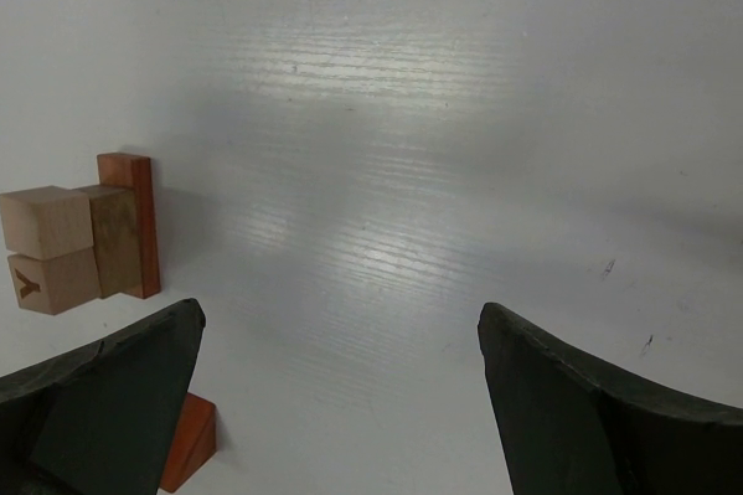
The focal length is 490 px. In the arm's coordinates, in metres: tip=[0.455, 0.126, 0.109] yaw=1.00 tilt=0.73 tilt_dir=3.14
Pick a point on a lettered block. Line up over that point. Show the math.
Lettered block: pixel (46, 223)
Spot straight below the gripper: (432, 241)
Error right in the image ≈ -0.175 m
Error up in the image ≈ 0.006 m
Image right, in the arm's axes = (cos(yaw), sin(yaw)) = (cos(1.00), sin(1.00)) = (0.540, 0.841)
Image up, in the arm's axes = (-sin(yaw), cos(yaw)) = (-0.841, 0.540)
Move = error right × image right + error up × image up = -0.175 × (0.540, 0.841) + 0.006 × (-0.841, 0.540) = (-0.100, -0.144) m
Target = tip + move = (0.455, 0.126) + (-0.100, -0.144) = (0.355, -0.018) m
Length of the move = √((-0.100)² + (-0.144)²) = 0.175 m
Lined up already (within 0.02 m)? 0.175 ≥ 0.02, so no
